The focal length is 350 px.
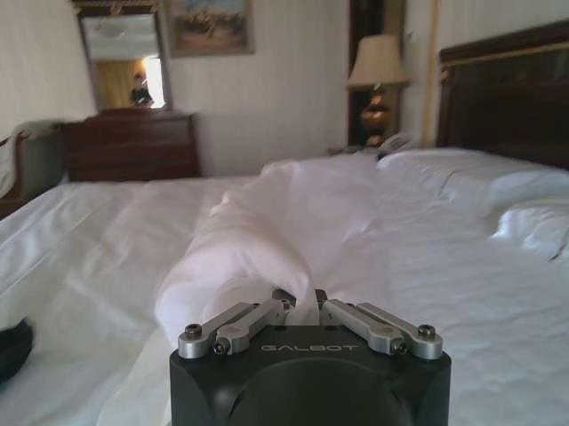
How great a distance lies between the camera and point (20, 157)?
2682mm

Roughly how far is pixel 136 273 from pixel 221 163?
9.699ft

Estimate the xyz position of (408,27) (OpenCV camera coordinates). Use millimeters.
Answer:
(863, -1275, 2326)

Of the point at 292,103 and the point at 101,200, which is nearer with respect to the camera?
the point at 101,200

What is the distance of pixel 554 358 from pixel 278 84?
3373 millimetres

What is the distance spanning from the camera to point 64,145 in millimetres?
2932

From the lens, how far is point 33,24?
3.027m

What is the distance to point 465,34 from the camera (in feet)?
5.908

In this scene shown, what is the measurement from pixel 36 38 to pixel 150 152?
4.704 feet

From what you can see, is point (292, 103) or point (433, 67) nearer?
point (433, 67)

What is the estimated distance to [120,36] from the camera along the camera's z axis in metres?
3.116

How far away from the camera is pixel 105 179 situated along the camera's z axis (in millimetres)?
3073

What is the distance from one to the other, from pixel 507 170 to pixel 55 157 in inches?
135.73

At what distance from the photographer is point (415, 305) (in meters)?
0.706

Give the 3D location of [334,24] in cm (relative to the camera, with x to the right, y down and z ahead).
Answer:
(53.4, -189.0, 340.6)

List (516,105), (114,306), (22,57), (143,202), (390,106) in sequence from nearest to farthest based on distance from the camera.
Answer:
(114,306) < (143,202) < (516,105) < (390,106) < (22,57)

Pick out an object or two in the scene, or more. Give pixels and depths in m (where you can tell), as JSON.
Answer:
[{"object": "T-shirt", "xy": [13, 348], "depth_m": 0.518}, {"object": "white duvet", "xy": [258, 239]}]

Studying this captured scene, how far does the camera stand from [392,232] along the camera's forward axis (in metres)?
1.082
